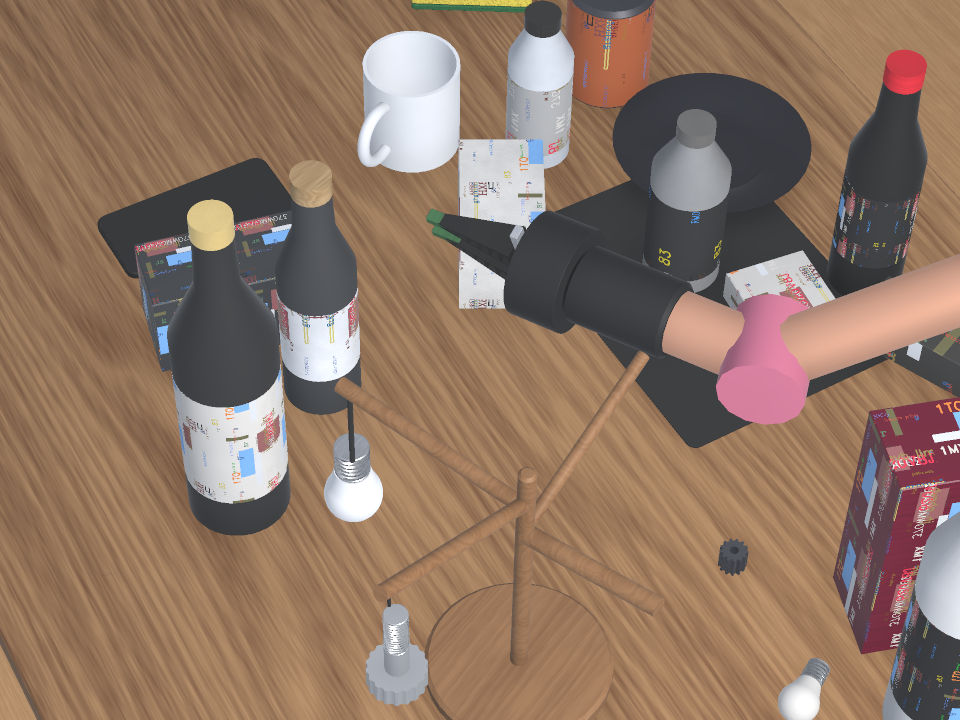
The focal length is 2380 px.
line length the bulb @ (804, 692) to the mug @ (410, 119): 60cm.
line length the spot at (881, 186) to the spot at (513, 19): 45cm.
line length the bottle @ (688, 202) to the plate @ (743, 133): 22cm.
